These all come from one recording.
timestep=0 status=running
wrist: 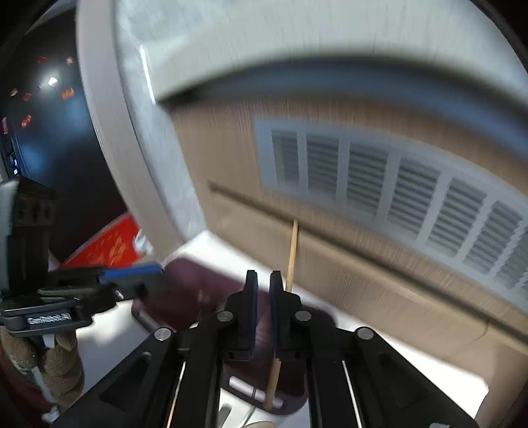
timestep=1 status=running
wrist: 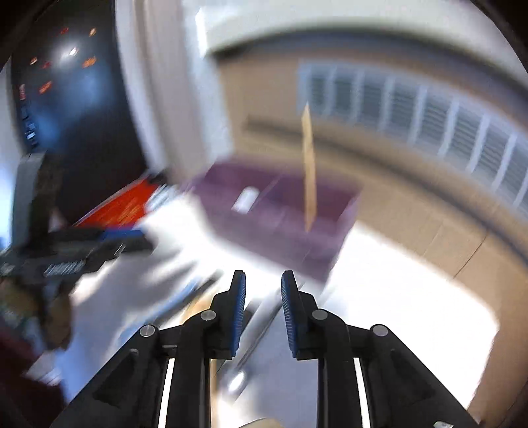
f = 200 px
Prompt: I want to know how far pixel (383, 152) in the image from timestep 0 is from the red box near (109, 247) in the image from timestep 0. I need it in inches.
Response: about 66.9 inches

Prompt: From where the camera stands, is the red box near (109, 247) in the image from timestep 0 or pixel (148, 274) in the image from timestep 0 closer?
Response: pixel (148, 274) in the image from timestep 0

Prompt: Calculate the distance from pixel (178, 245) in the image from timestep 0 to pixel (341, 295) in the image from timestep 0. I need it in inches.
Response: about 12.3 inches

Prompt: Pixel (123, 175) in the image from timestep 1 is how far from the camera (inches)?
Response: about 57.6 inches

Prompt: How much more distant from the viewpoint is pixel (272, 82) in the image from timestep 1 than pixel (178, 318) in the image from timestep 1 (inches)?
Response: about 1.7 inches

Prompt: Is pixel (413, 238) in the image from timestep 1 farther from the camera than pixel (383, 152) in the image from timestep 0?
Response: yep

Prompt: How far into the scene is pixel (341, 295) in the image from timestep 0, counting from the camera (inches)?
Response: about 8.6 inches

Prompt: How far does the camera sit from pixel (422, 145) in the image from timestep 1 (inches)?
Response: about 6.0 inches

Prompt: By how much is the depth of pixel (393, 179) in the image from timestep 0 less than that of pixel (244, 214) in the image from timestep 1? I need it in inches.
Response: 2.9 inches

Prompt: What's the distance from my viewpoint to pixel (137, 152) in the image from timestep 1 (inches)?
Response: about 57.1 inches

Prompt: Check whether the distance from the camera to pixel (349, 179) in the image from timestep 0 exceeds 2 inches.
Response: yep

